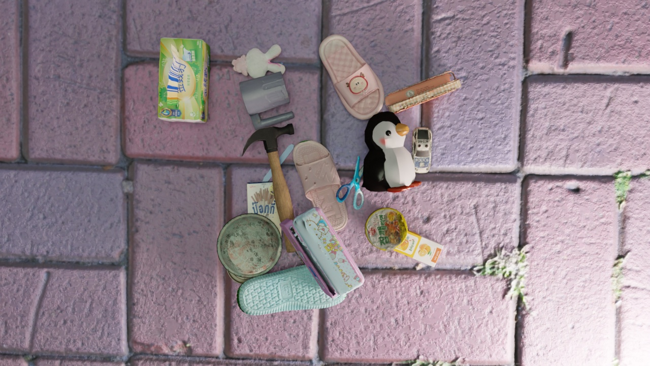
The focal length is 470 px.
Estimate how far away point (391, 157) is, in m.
1.03
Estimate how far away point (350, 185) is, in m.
1.13
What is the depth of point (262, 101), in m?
1.09
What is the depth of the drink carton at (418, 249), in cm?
116.1
